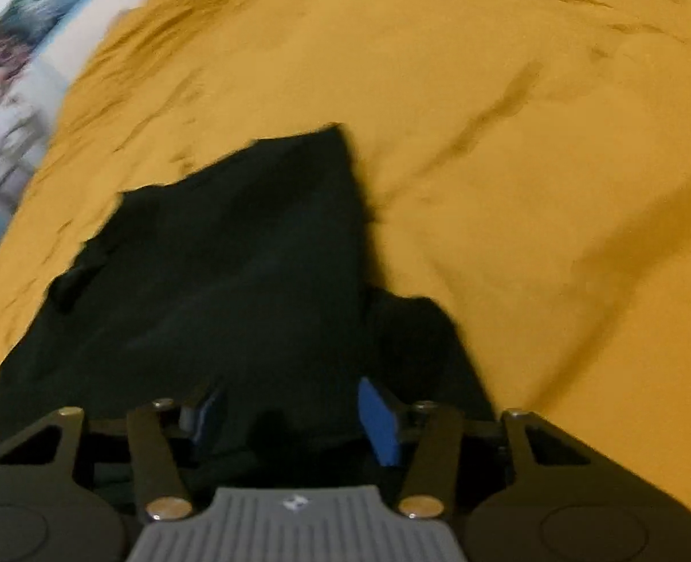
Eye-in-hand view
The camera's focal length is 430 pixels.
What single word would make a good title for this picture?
Laundry

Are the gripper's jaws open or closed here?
The gripper is open, with a wide gap between its fingers.

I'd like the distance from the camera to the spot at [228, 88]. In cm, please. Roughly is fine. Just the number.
52

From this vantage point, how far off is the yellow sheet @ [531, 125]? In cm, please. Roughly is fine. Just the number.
18

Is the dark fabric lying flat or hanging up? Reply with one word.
Flat

